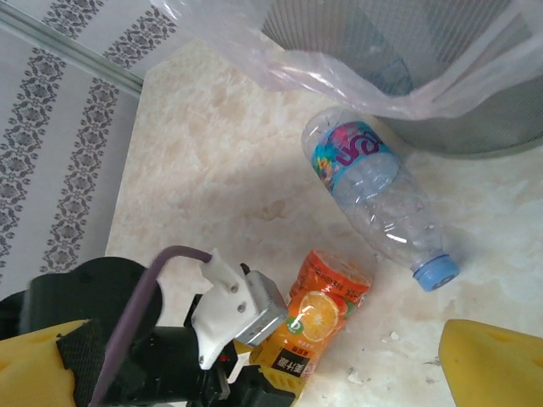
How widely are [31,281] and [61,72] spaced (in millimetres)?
815

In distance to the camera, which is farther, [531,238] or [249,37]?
[531,238]

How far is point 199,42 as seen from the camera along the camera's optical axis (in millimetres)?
733

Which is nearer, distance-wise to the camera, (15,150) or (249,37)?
(249,37)

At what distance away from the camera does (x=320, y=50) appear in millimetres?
165

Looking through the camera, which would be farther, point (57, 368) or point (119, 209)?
point (119, 209)

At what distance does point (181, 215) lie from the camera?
603 millimetres

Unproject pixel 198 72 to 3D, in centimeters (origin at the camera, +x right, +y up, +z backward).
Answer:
(-15.1, 27.0, -70.4)

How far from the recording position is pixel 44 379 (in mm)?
70

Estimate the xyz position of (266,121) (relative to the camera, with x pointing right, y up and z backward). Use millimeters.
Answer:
(-8, 121, -512)

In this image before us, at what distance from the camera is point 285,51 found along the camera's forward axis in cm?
17.1

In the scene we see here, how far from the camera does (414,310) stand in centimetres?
30.3

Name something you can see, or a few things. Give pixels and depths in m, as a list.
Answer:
- blue-labelled bottle (374, 182): 0.296 m

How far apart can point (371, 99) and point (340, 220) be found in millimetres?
226

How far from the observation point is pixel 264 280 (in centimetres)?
26.3

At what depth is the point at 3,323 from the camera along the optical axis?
0.710 feet

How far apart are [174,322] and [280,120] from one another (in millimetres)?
349

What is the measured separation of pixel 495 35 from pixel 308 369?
0.28m
